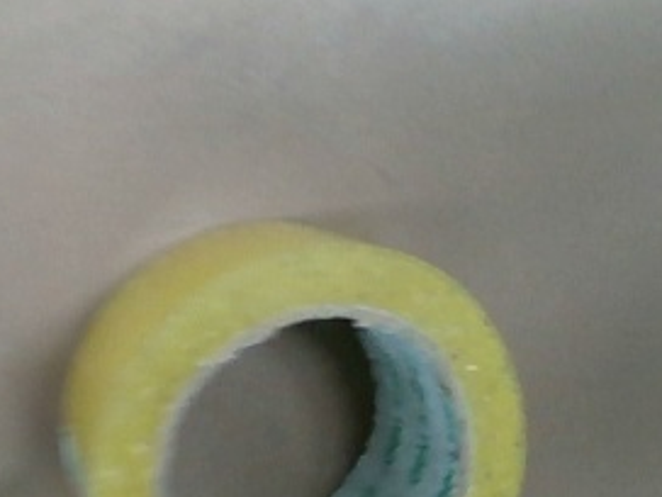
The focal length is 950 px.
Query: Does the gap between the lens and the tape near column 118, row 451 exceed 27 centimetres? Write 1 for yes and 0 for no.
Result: 0
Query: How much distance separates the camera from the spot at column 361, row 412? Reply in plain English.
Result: The distance between the camera and the spot at column 361, row 412 comes out to 28 centimetres.
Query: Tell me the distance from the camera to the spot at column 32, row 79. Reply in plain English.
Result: The photo places the spot at column 32, row 79 at a depth of 23 centimetres.
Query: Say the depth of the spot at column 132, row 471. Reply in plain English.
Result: The estimated depth of the spot at column 132, row 471 from the camera is 21 centimetres.
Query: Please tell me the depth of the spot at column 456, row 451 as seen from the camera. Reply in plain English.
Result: The spot at column 456, row 451 appears at a camera distance of 25 centimetres.
